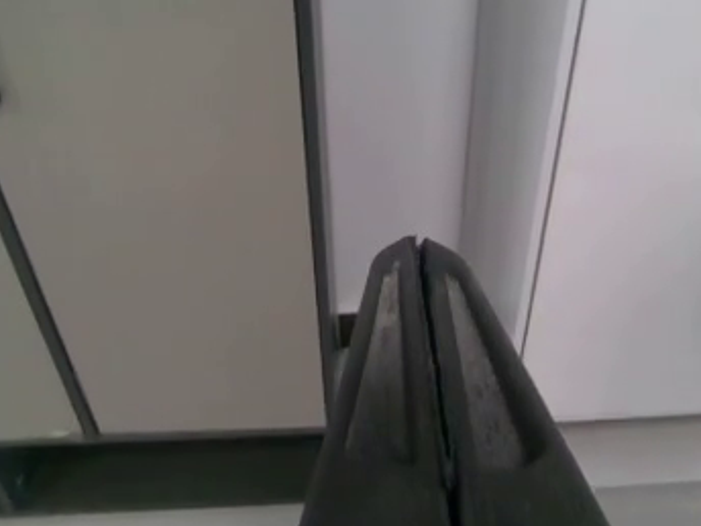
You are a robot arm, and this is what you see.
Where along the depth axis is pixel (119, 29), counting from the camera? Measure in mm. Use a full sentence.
Pixel (119, 29) lies at roughly 443 millimetres from the camera.

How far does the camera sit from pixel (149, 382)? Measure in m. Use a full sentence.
Along the camera's viewing axis, pixel (149, 382) is 0.618 metres out.

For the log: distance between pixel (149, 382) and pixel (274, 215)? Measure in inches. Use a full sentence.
Going straight from pixel (149, 382) to pixel (274, 215) covers 8.4 inches.

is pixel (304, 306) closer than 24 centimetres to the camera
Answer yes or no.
No.

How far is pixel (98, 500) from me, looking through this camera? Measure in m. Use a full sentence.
The camera sees pixel (98, 500) at a depth of 0.723 metres.

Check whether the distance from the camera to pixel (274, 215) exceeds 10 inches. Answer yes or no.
Yes.

